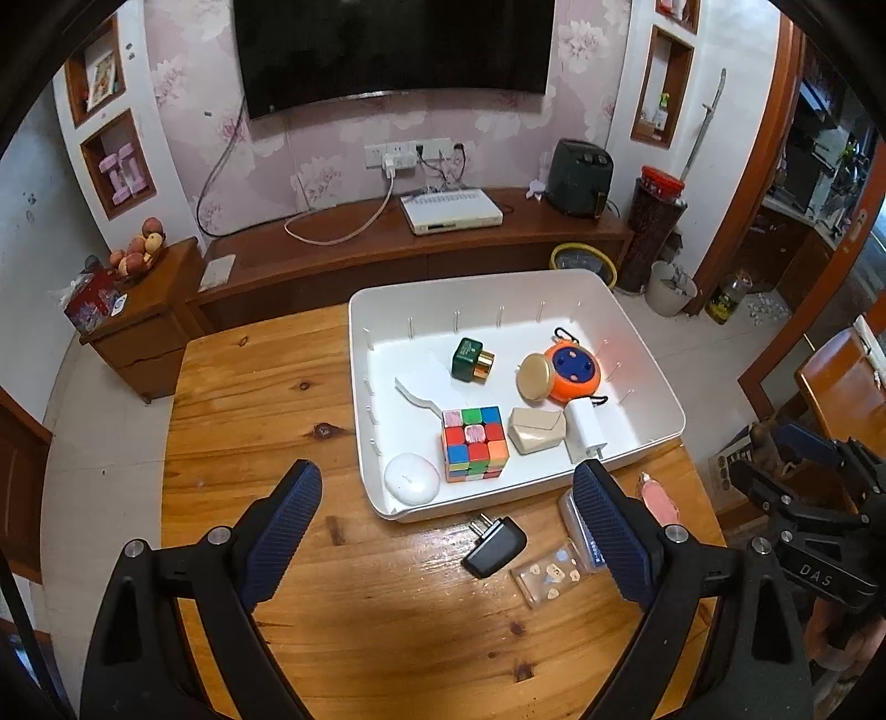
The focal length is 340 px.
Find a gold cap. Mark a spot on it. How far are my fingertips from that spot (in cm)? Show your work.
Where the fingertips would meet: pixel (444, 459), depth ≈ 13.1 cm
Gold cap: pixel (536, 371), depth ≈ 36.1 cm
Ahead = object depth - fingertip depth = 36.1 - 13.1 = 23.0 cm
Right of the fingertips ≈ 10.0 cm
Down from the fingertips ≈ -3.4 cm
Total distance = √(ahead² + right² + down²) = √(23.0² + 10.0² + (-3.4)²) = 25.3 cm
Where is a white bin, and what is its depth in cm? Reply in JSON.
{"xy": [515, 310], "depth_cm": 42.9}
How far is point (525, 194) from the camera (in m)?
1.268
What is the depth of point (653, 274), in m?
1.339
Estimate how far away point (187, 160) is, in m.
0.801
